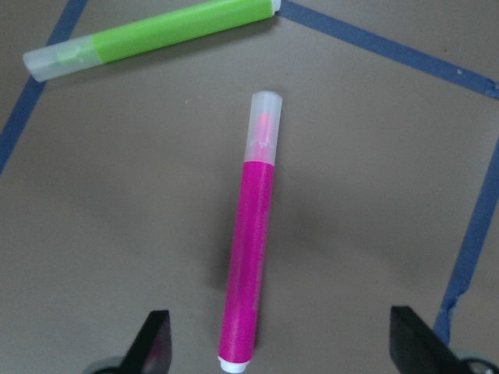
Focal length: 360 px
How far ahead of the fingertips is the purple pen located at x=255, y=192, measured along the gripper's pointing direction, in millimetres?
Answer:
About 19 millimetres.
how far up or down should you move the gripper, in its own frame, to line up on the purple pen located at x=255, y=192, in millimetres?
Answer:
Up: 53 millimetres.
